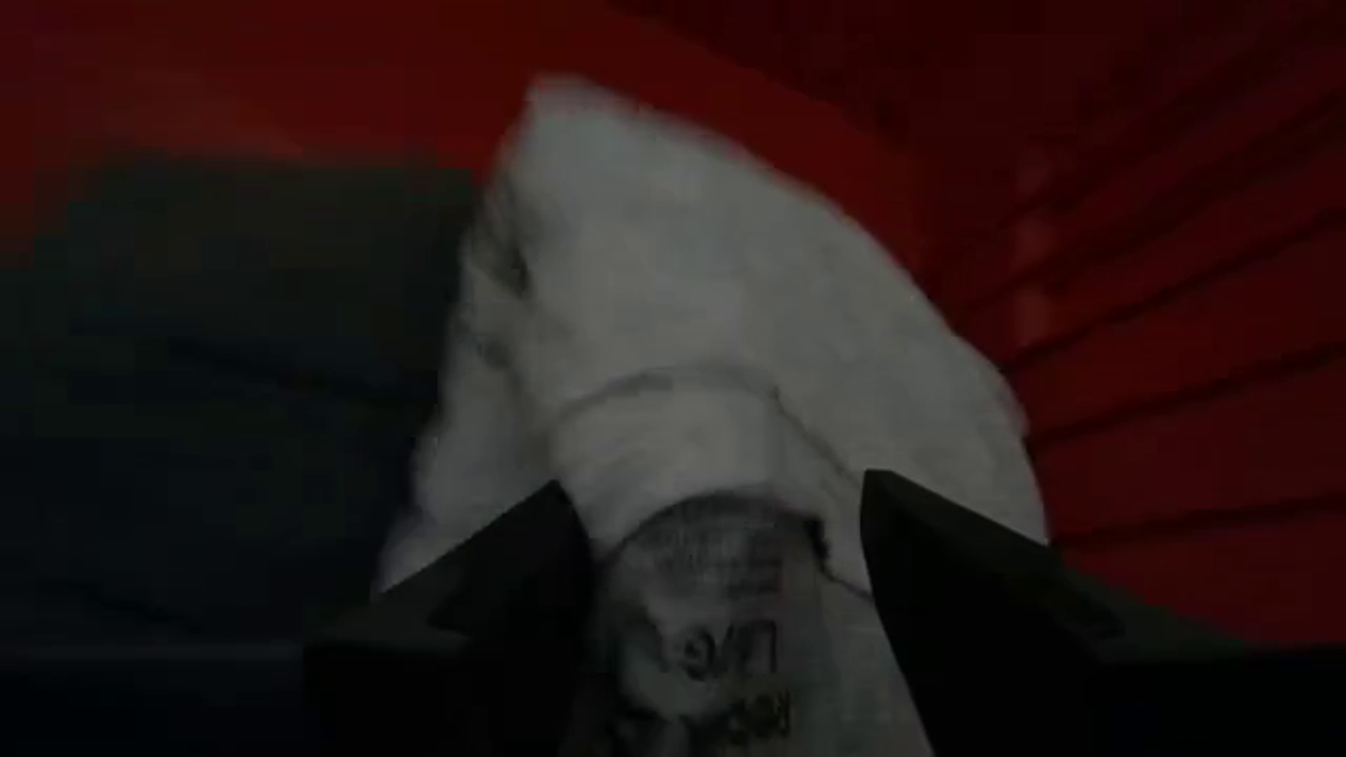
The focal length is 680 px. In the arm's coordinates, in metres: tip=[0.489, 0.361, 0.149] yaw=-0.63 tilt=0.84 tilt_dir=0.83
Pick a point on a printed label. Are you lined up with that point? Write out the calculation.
Printed label: pixel (705, 589)
Where the gripper would land if lowered vertically: (740, 504)
Gap right in the picture ≈ -0.008 m
Gap up in the picture ≈ -0.017 m
Picture right, in the arm's axes = (cos(yaw), sin(yaw)) = (cos(-0.63), sin(-0.63)) = (0.808, -0.589)
Picture up, in the arm's axes = (-sin(yaw), cos(yaw)) = (0.589, 0.808)
Move = gap right · picture right + gap up · picture up = -0.008 · (0.808, -0.589) + (-0.017) · (0.589, 0.808) = (-0.016, -0.009) m
New position = tip + move = (0.489, 0.361) + (-0.016, -0.009) = (0.473, 0.352) m
Distance to move = √((-0.016)² + (-0.009)²) = 0.018 m
Lined up (within 0.02 m)? 0.018 < 0.02, so yes
